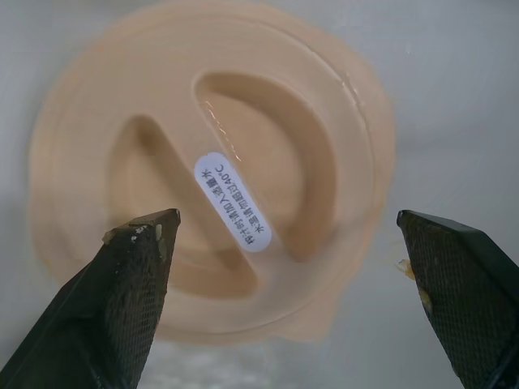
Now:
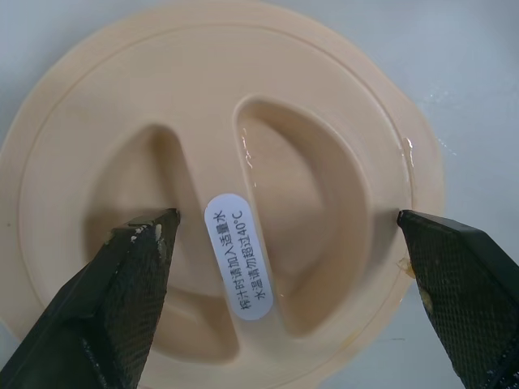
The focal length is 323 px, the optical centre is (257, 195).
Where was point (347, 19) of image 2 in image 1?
out of view
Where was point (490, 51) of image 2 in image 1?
out of view
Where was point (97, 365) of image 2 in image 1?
on the gripper
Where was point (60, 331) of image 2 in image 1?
on the gripper
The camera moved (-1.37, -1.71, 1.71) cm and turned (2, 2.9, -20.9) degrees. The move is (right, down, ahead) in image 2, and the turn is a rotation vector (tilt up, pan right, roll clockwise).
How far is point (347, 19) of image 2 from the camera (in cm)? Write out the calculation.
In image 1: out of view, so can't triangulate
Estimated depth ≈ 10.3 cm
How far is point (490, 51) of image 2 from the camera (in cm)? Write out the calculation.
In image 1: out of view, so can't triangulate
Estimated depth ≈ 11.5 cm
